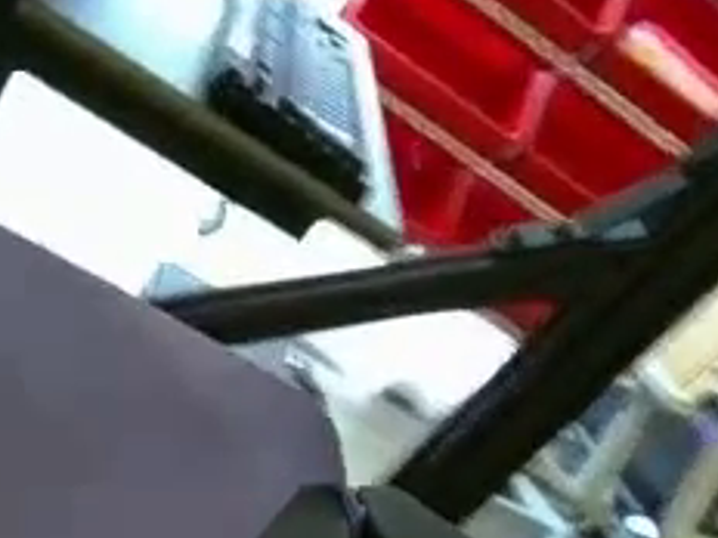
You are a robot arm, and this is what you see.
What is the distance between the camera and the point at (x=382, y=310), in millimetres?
Around 425 millimetres
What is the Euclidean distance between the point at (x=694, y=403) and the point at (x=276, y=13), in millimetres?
Around 1529 millimetres
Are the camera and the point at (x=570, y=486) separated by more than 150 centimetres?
Yes
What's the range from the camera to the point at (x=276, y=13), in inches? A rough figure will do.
Around 41 inches
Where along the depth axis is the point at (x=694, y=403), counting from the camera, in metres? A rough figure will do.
Around 2.22 metres
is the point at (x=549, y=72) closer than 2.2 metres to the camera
No
